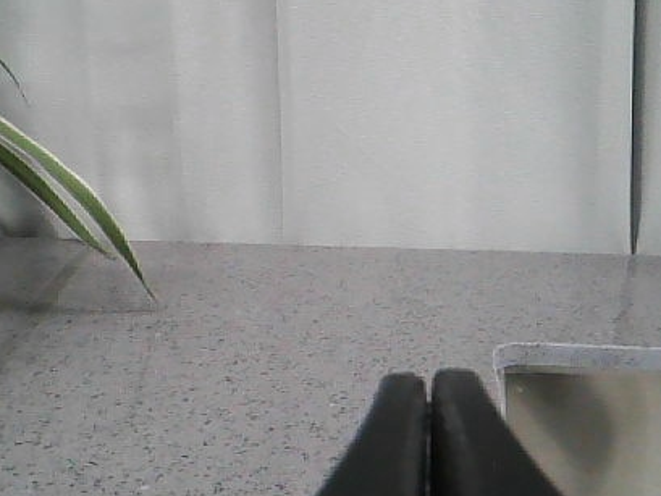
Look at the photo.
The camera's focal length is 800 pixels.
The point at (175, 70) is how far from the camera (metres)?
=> Roughly 0.607 metres.
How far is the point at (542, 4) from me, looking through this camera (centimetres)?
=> Looks like 56.2 centimetres.
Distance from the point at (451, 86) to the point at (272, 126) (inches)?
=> ~5.5 inches
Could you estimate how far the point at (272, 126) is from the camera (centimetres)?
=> I'd estimate 61.0 centimetres.
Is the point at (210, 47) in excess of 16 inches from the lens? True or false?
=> True
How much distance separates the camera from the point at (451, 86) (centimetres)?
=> I'd say 58.5 centimetres.
